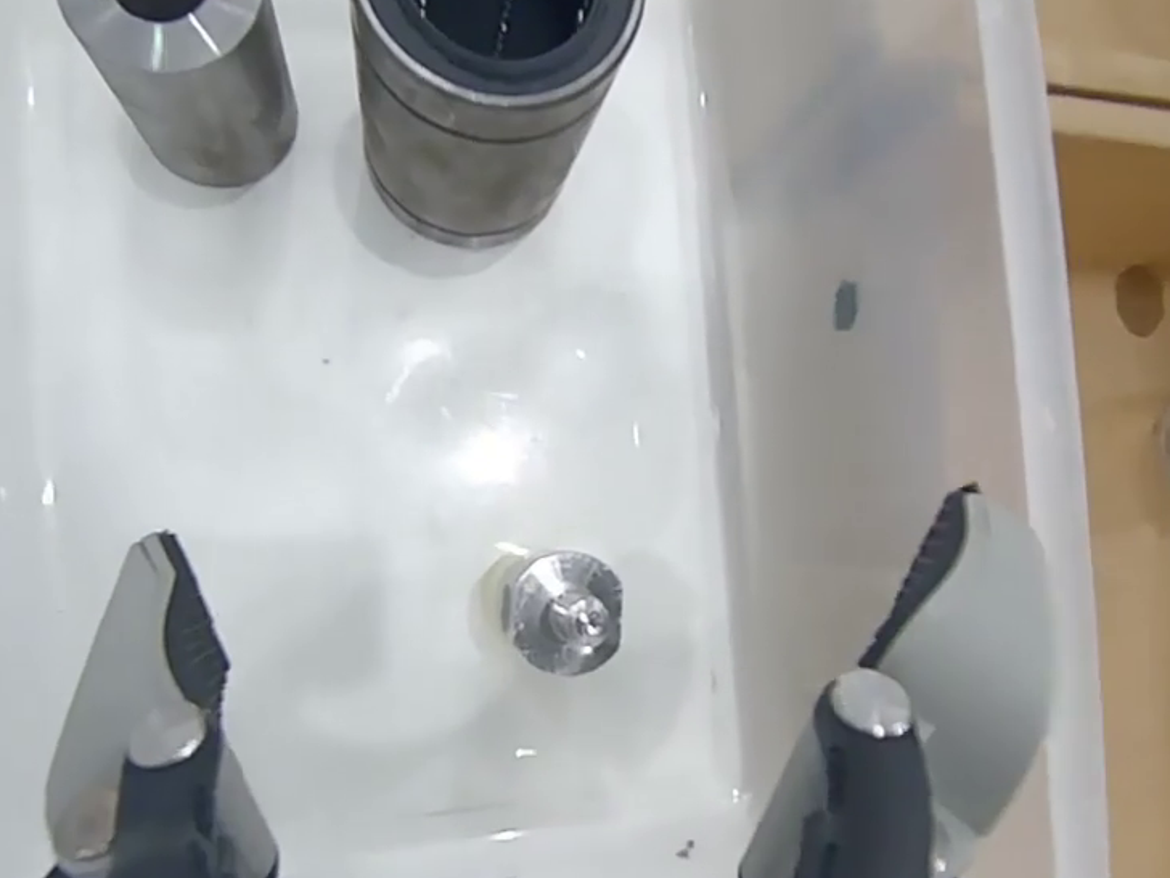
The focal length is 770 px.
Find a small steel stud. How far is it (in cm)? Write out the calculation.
Position in the image: (564, 627)
Endpoints: (554, 552), (570, 676)
Span in the image = sqrt((570 - 554)**2 + (676 - 552)**2) = 125 px
Actual span ~ 2.6 cm
Distance from the camera = focal length * actual span / span in the image = 770 * 2.6 / 125 = 16.0 cm
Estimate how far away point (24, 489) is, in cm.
18.2
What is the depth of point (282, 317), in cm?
19.3
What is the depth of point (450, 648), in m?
0.200
